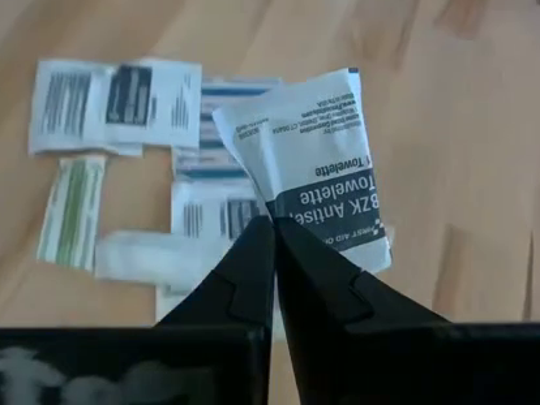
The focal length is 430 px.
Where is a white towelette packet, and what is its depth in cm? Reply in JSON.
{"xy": [316, 159], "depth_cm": 11.0}
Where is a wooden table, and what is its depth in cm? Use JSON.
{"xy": [479, 132], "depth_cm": 23.7}
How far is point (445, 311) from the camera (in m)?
0.19
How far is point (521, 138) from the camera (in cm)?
23.9
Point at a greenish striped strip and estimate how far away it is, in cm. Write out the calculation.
Position in the image: (75, 207)
Edge pixels: (65, 264), (78, 157)
Size in pixels = sqrt((78 - 65)^2 + (264 - 157)^2) = 108 px
Actual size: about 5.0 cm
Depth = focal length * actual size / size in pixels = 430 * 5.0 / 108 = 19.9 cm
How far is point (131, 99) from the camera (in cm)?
21.5
